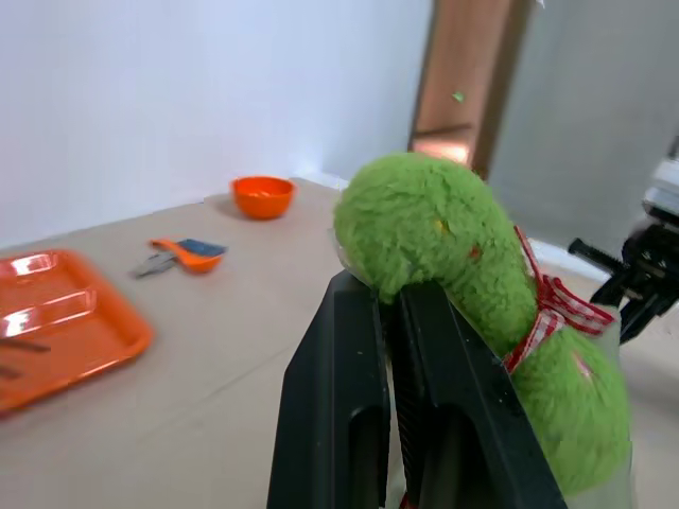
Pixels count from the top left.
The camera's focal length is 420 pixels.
Give me the direct distance from the green plush keychain at x=466, y=276 to point x=604, y=436. Tell me briefly.
Just about 0.046m.
camera distance: the checked cloth ribbon at x=553, y=303 less than point x=14, y=371? (yes/no)
Yes
Tell me if the green plush keychain at x=466, y=276 is farther away than point x=82, y=397. (yes/no)
No
What is the depth value of point x=604, y=436? Tell me briefly.
Maybe 0.090m.
Which of point x=141, y=297 and point x=476, y=309 is at the greater distance from the camera? Tell me briefly.
It's point x=141, y=297.
distance from camera to point x=433, y=315? Tell me briefly.
It's 0.075m away.
I'd like the distance from the camera to point x=434, y=297. Tell me briefly.
Close to 0.081m.
